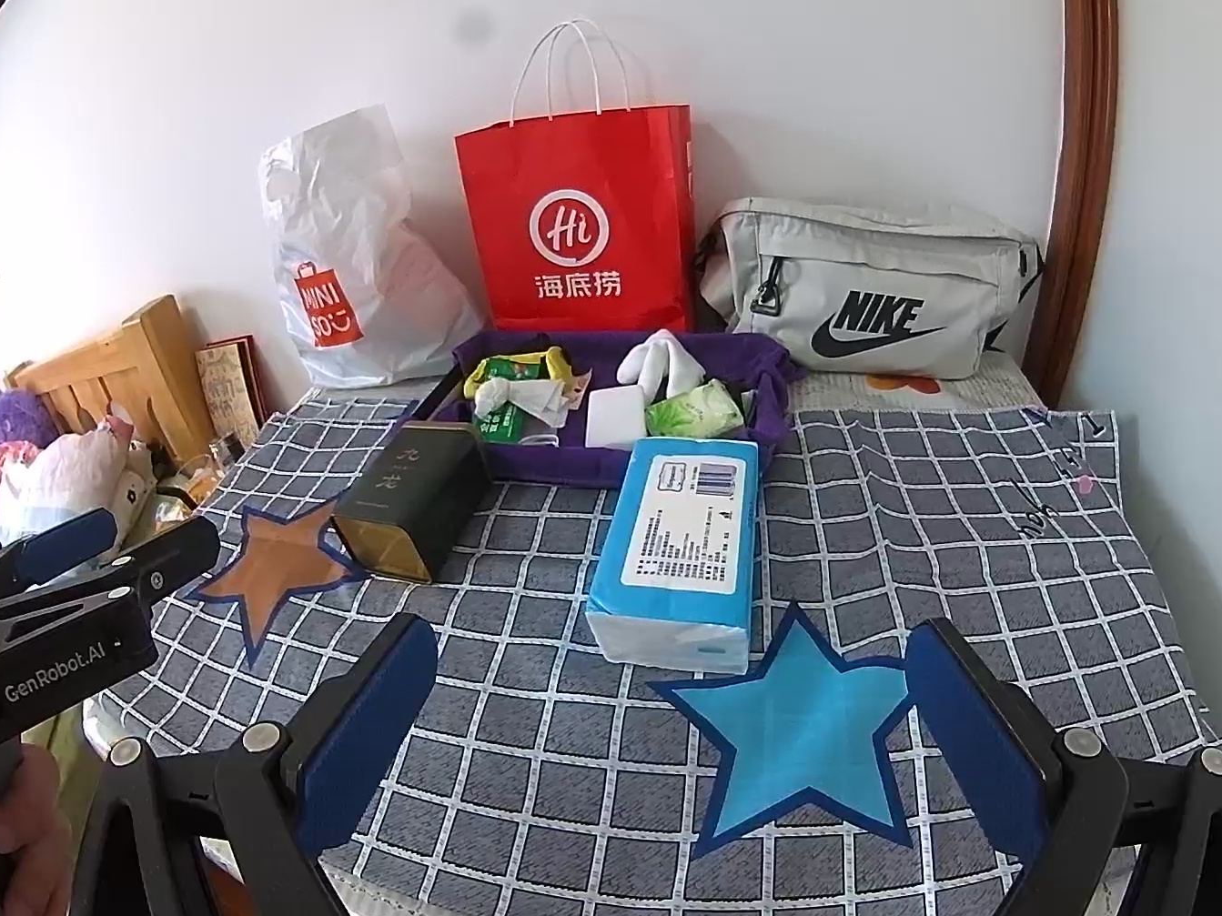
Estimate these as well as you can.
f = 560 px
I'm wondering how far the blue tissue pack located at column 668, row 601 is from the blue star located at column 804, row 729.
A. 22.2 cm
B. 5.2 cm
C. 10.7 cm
C
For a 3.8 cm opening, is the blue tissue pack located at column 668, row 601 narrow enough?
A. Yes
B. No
B
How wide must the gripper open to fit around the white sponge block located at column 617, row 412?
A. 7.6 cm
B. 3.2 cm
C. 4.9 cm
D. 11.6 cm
C
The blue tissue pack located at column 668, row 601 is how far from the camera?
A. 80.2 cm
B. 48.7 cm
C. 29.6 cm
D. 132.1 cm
C
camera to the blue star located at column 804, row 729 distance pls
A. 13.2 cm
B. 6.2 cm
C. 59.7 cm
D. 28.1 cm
D
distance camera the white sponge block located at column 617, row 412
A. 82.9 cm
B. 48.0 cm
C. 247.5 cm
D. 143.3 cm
B
